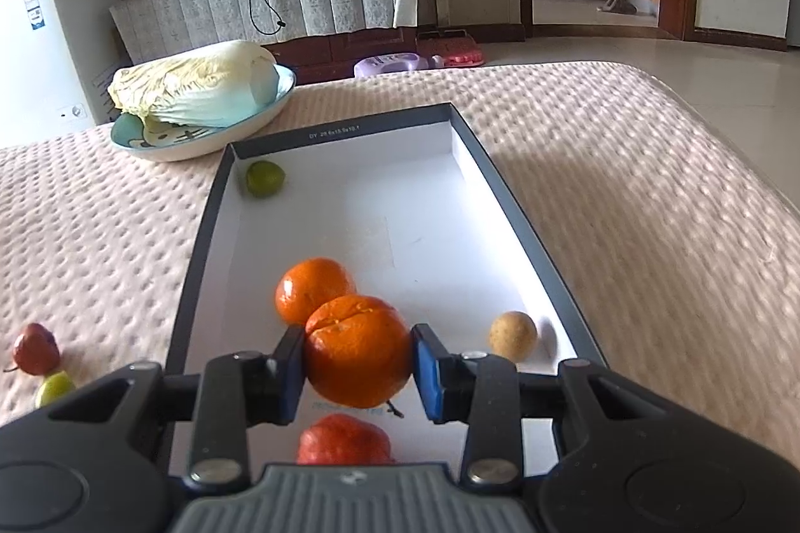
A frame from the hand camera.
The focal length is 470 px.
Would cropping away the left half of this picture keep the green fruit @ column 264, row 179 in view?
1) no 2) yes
1
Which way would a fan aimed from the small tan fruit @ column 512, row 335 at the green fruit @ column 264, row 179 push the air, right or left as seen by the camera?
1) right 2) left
2
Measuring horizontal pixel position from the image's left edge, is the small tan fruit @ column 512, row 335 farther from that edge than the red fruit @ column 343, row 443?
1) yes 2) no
1
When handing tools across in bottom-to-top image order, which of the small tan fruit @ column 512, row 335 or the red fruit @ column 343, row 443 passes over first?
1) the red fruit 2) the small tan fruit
1
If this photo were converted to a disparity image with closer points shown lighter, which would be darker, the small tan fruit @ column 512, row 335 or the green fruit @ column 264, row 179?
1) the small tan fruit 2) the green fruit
2
